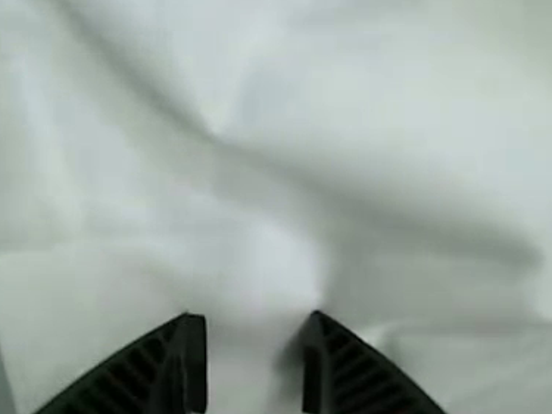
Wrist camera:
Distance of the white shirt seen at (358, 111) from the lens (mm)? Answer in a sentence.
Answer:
The white shirt seen at (358, 111) appears at a camera distance of 121 millimetres.
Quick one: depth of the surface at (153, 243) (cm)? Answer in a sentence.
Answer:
The camera sees the surface at (153, 243) at a depth of 14.3 centimetres.
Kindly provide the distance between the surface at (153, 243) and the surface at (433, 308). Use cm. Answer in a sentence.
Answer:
A string stretched from the surface at (153, 243) to the surface at (433, 308) would measure 6.0 centimetres.
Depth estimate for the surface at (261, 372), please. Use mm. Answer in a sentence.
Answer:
The surface at (261, 372) appears at a camera distance of 130 millimetres.
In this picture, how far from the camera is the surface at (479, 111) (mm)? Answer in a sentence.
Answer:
From the viewpoint of this photo, the surface at (479, 111) is 122 millimetres away.
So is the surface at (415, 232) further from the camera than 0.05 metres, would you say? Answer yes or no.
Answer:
yes
